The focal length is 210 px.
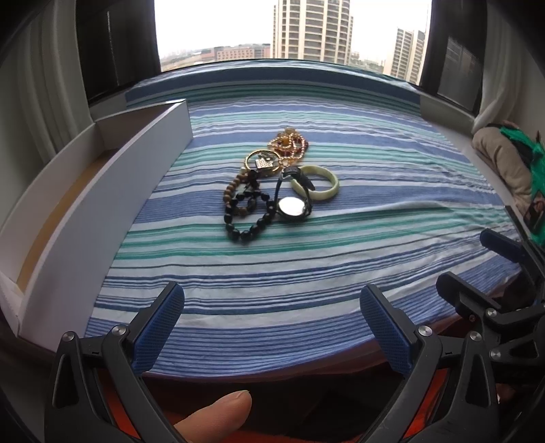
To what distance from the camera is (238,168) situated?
34.7 centimetres

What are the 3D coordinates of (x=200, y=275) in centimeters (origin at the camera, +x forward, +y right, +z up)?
(22.1, -7.9, -5.6)

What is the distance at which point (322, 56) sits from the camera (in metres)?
0.643

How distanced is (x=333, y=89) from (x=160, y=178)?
0.660 m

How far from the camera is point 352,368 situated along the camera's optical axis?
160 millimetres

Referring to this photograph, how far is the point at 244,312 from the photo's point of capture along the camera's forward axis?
0.649 feet

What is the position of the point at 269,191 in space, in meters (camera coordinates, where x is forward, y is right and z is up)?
(0.312, -0.001, 0.051)

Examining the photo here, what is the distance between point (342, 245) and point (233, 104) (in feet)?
1.815

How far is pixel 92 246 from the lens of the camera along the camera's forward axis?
181 millimetres

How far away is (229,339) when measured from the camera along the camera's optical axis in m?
0.178

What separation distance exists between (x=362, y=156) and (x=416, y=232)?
7.81 inches

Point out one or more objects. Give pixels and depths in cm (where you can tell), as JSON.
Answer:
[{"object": "black bead bracelet", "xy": [246, 218]}, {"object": "pale green bangle", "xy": [320, 184]}, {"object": "brown bead bracelet", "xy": [231, 188]}, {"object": "long white open box", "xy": [102, 177], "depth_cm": 18.7}, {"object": "striped cloth", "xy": [307, 266], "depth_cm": 23.3}, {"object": "dark-strapped watch", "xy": [291, 206], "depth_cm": 28.0}]

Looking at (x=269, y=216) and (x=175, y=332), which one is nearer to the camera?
(x=175, y=332)

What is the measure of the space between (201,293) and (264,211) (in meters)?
0.137

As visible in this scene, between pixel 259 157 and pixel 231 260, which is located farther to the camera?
pixel 259 157

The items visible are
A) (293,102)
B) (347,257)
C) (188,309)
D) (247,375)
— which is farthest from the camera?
(293,102)

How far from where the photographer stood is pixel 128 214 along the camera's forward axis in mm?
251

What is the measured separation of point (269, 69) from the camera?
0.567m
